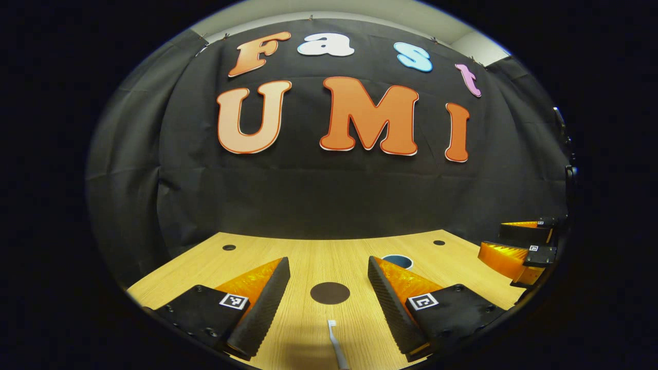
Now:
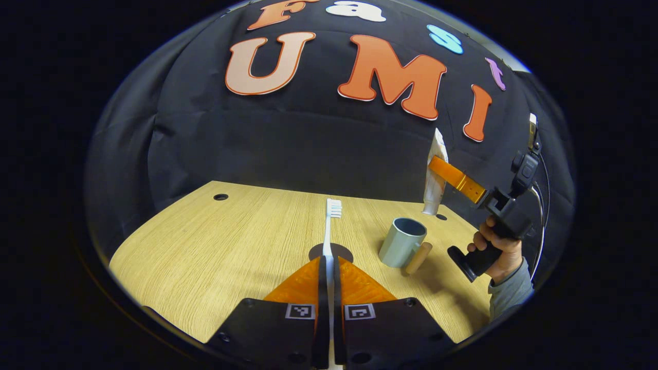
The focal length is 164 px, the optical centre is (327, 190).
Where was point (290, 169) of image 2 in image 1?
[289, 220]
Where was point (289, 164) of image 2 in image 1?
[287, 215]
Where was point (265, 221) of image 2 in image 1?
hidden
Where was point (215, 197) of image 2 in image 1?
[223, 248]
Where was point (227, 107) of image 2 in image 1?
[225, 164]
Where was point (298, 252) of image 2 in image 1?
[301, 291]
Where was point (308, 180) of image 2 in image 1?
[306, 228]
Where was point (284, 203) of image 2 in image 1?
[286, 251]
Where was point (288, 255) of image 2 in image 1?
[292, 294]
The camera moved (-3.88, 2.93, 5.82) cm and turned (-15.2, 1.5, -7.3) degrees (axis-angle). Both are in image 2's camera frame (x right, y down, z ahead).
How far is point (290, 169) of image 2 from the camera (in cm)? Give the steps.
Match in image 1: (289, 220)
Lens distortion: small
Without the rotation = (289, 220) rotated by (15.2, -1.5, 7.3) degrees = (284, 171)
Shift in x = 284 - 290 = -6 px, too small to triangulate
Depth by eye ≈ 55.2 cm
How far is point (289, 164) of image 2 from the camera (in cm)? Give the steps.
Match in image 1: (287, 215)
Lens distortion: small
Without the rotation = (287, 215) rotated by (15.2, -1.5, 7.3) degrees = (282, 166)
Shift in x = 282 - 289 = -7 px, too small to triangulate
Depth by eye ≈ 54.2 cm
